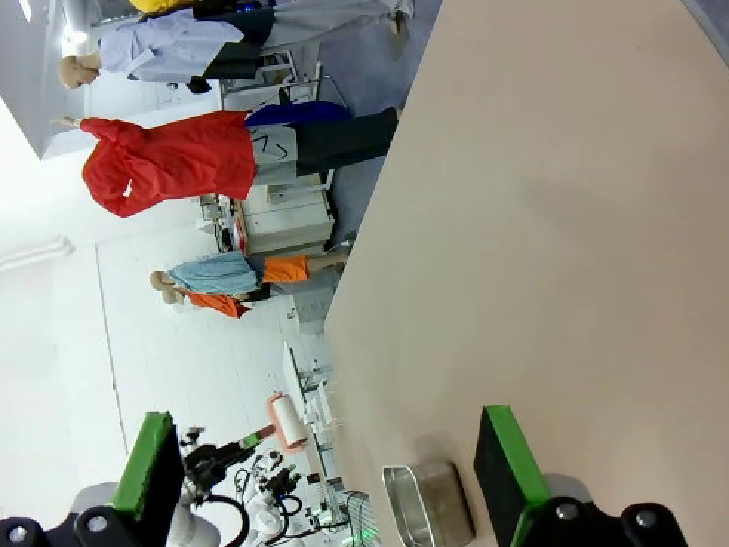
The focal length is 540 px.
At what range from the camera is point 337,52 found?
11.549 ft

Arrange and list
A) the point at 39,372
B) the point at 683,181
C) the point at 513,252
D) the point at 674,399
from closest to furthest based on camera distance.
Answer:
1. the point at 683,181
2. the point at 674,399
3. the point at 513,252
4. the point at 39,372

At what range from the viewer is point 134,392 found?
4.426 meters

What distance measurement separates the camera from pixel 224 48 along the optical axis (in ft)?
6.460

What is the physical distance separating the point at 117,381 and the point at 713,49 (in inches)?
194.65

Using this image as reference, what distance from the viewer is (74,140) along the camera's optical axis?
11.865ft

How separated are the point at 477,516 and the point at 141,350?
4559 mm

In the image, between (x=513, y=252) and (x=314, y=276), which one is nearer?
(x=513, y=252)

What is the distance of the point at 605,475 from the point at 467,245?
0.777 feet

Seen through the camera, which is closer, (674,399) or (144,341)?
(674,399)

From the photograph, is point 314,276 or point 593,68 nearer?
point 593,68

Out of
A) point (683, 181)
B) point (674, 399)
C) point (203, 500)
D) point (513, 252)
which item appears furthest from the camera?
point (203, 500)

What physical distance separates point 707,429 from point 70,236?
507.3 cm

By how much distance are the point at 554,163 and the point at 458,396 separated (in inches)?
12.43

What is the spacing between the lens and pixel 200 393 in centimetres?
461.2

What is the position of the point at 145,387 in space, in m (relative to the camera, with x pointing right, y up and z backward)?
(-1.946, -1.019, -4.470)

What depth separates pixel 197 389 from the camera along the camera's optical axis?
4.618m

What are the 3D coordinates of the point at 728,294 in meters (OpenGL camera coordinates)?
(0.174, -0.009, -0.216)

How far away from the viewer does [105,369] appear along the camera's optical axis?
4.397 m

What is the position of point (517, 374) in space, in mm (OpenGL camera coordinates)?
(129, -84, -436)

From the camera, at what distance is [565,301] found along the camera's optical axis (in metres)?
0.354

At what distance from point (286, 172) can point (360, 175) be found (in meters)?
1.262

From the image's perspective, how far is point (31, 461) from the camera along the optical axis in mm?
3878
